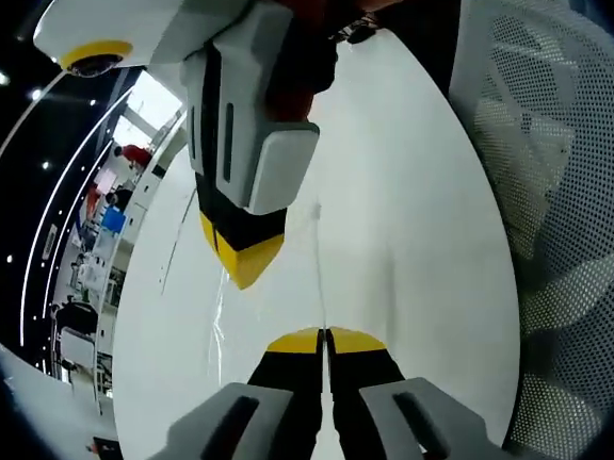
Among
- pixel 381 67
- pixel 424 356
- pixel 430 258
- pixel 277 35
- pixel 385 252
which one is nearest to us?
pixel 277 35

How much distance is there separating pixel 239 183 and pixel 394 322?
0.156m

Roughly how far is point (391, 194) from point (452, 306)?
0.123m

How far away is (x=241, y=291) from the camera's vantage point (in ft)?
0.904

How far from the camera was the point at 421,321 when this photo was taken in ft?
0.483

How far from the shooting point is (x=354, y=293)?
19.1 centimetres

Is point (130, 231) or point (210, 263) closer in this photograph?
point (210, 263)

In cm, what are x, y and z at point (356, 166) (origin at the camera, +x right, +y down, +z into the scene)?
(5.8, -7.5, 25.7)

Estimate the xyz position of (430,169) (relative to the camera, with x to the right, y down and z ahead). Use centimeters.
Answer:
(12.3, -6.0, 19.7)

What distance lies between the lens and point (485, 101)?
0.148 metres

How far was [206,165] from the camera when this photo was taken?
0.307 ft

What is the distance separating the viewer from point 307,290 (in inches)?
8.68

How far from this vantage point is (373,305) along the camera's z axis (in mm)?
176

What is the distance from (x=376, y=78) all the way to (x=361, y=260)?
333mm

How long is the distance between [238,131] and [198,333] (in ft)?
1.086

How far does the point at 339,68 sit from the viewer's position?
1.397 feet

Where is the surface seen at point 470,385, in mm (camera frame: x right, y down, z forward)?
(115, 115, 100)

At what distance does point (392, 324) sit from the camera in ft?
0.524

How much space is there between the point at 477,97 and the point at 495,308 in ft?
0.699

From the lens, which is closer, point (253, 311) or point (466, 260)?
point (466, 260)

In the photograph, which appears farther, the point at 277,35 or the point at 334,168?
the point at 334,168

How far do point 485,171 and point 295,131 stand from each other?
205 millimetres

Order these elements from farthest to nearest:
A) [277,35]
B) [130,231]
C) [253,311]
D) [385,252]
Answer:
[130,231] > [253,311] > [385,252] > [277,35]
